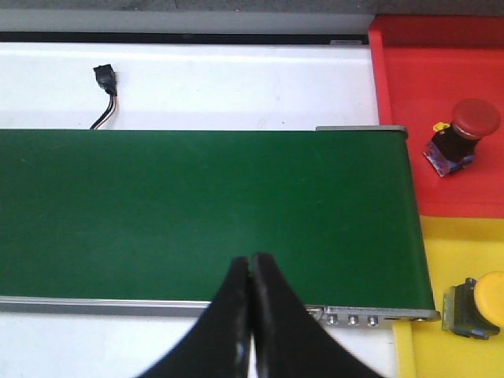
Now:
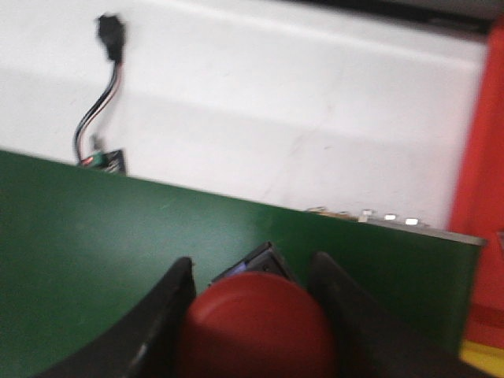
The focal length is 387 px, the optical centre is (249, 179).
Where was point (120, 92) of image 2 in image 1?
[117, 112]
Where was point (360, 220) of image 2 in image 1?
[314, 130]
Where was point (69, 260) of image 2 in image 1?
[96, 197]
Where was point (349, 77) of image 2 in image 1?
[285, 80]
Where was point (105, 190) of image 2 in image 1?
[121, 144]
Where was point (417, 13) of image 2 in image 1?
[320, 39]
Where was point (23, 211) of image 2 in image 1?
[54, 170]
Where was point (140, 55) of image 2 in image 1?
[130, 89]
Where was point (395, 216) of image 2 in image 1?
hidden
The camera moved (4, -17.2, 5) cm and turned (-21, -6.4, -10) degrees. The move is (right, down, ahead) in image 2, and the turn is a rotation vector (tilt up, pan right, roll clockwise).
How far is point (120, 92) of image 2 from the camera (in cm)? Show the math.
Same point in image 1: (117, 112)
Lens distortion: small
Without the rotation = (117, 112) rotated by (21, 6.4, 10) degrees = (176, -69)
Parallax in y = -69 - 92 = -161 px
Pixels from centre = -69 - 179 = -248 px
Depth = (focal length · move down - pixels from centre · move ahead) / parallax = (387 · (-17.2) - (-248) · 5) / (-161) = (-6656.4 - (-1240)) / (-161) = -5416.4 / (-161) = 33.6 cm
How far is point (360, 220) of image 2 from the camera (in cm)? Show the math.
Same point in image 1: (314, 130)
Lens distortion: small
Without the rotation = (314, 130) rotated by (21, 6.4, 10) degrees = (393, -13)
Parallax in y = -13 - 220 = -233 px
Pixels from centre = -13 - 179 = -192 px
Depth = (focal length · move down - pixels from centre · move ahead) / parallax = (387 · (-17.2) - (-192) · 5) / (-233) = (-6656.4 - (-960)) / (-233) = -5696.4 / (-233) = 24.4 cm
